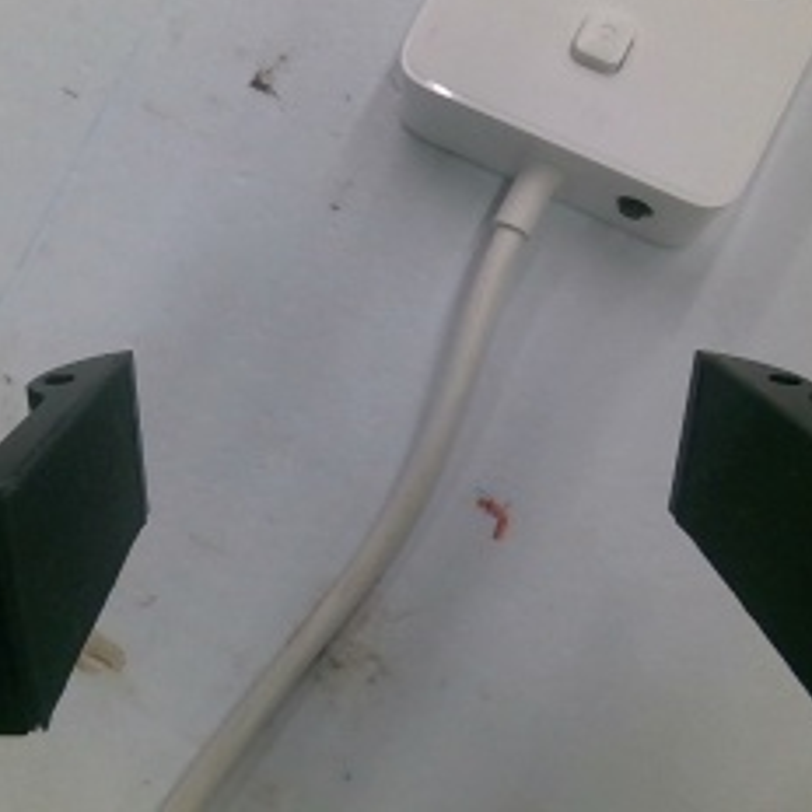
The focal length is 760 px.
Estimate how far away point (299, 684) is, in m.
0.196
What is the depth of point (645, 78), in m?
0.173
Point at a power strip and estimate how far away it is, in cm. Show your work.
Pixel: (614, 75)
Edge pixels: (404, 108), (785, 108)
Size in pixels = 785 − 404 = 381 px
True size ≈ 8.7 cm
Distance = focal length × true size / size in pixels = 760 × 8.7 / 381 = 17.4 cm
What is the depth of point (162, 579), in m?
0.203
